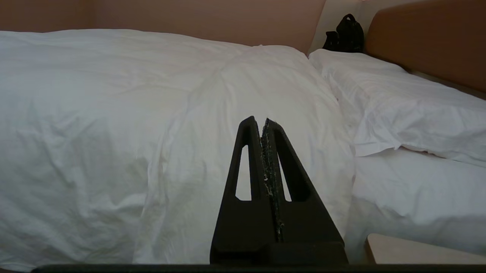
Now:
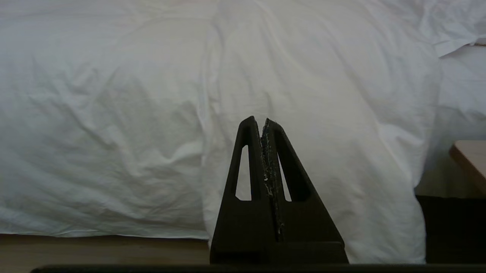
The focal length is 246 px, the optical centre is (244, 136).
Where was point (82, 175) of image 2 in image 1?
[38, 207]
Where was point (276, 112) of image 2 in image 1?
[208, 180]
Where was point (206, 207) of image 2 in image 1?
[138, 259]
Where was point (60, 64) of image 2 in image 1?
[52, 109]
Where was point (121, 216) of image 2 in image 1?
[62, 254]
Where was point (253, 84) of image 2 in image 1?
[197, 153]
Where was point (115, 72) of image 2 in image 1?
[93, 123]
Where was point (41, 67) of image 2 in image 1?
[36, 109]
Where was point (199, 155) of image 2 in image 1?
[141, 207]
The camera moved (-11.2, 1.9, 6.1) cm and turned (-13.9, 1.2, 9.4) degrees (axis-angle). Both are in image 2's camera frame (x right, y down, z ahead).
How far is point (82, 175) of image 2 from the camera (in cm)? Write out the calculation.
Match in image 1: (38, 207)
Lens distortion: small
Corrected for the turn = (38, 207) rotated by (13.9, -1.2, -9.4) degrees = (50, 178)
Parallax in x = 50 - 82 = -32 px
Pixels from centre = 50 - 244 = -194 px
Depth = (focal length · move right - pixels from centre · move ahead) / parallax = (246 · (-11.2) - (-194) · 6.1) / (-32) = (-2755.2 - (-1183.4)) / (-32) = -1571.8 / (-32) = 49.1 cm
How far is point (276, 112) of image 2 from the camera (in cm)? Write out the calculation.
Match in image 1: (208, 180)
Lens distortion: small
Corrected for the turn = (208, 180) rotated by (13.9, -1.2, -9.4) degrees = (206, 126)
Parallax in x = 206 - 276 = -70 px
Pixels from centre = 206 - 244 = -38 px
Depth = (focal length · move right - pixels from centre · move ahead) / parallax = (246 · (-11.2) - (-38) · 6.1) / (-70) = (-2755.2 - (-231.8)) / (-70) = -2523.4 / (-70) = 36.0 cm
